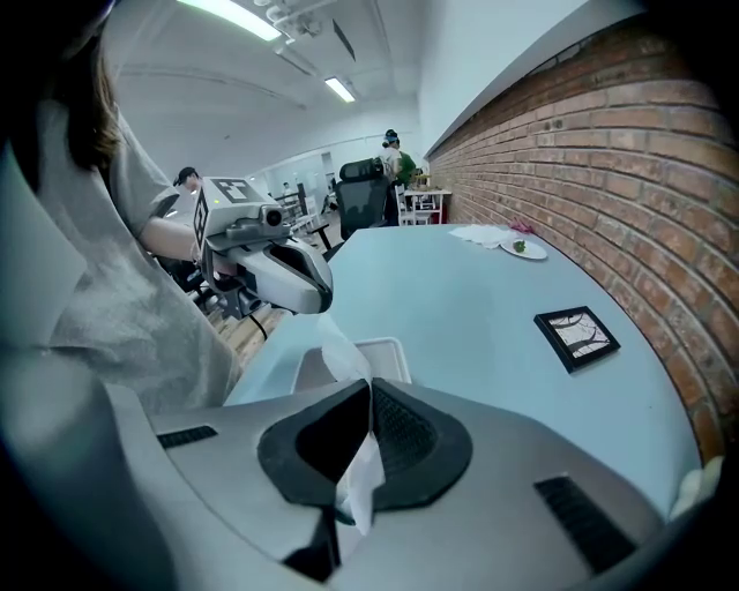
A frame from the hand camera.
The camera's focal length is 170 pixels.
the surface at 487,296 camera distance: 12.3in
camera-nearest of the surface at 425,343 and the surface at 527,282: the surface at 425,343
further back: the surface at 281,352 or the surface at 455,140: the surface at 455,140
d(the surface at 487,296, the surface at 297,323): 15.2in
